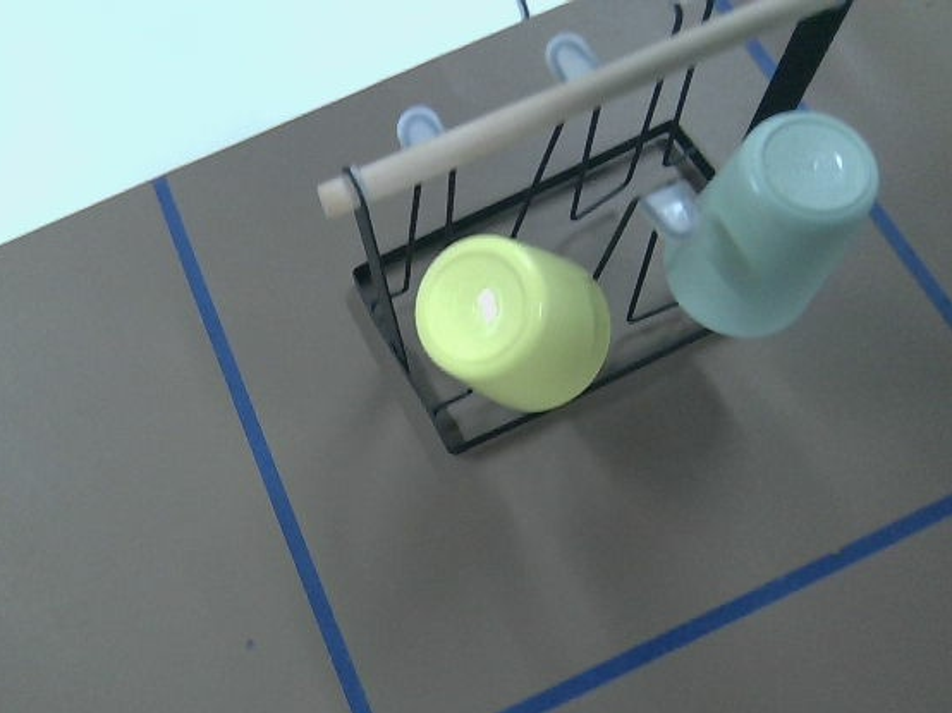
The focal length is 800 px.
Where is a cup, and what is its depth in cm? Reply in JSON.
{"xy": [512, 318], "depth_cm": 32.9}
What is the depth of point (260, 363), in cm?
50.7
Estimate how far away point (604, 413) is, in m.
0.48
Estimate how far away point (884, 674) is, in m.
0.42
